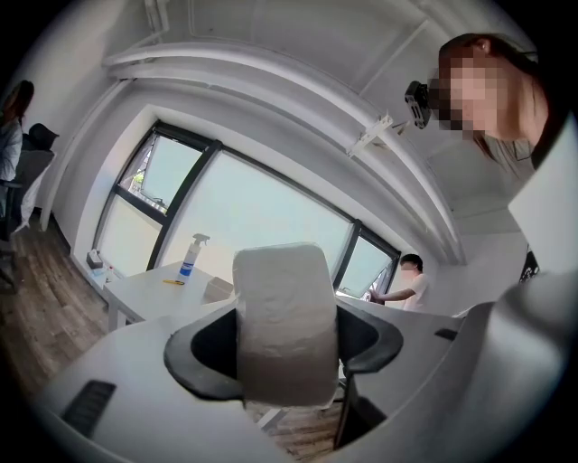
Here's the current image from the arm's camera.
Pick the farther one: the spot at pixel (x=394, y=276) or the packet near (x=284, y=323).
spot at pixel (x=394, y=276)

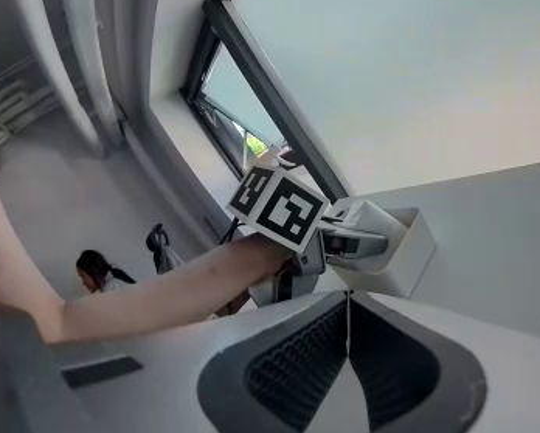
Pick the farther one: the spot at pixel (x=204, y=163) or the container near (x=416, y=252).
spot at pixel (x=204, y=163)

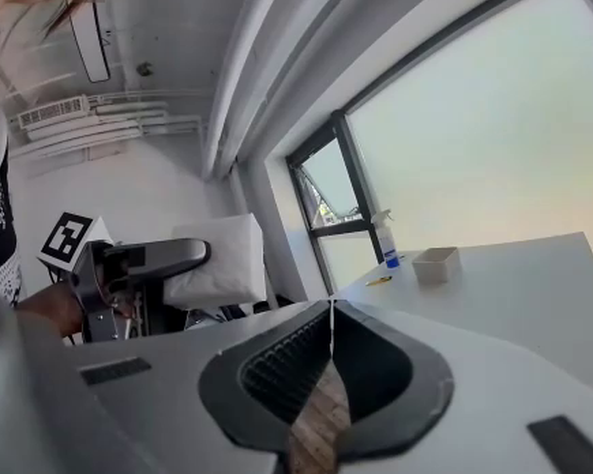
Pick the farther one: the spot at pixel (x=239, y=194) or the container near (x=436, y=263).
spot at pixel (x=239, y=194)

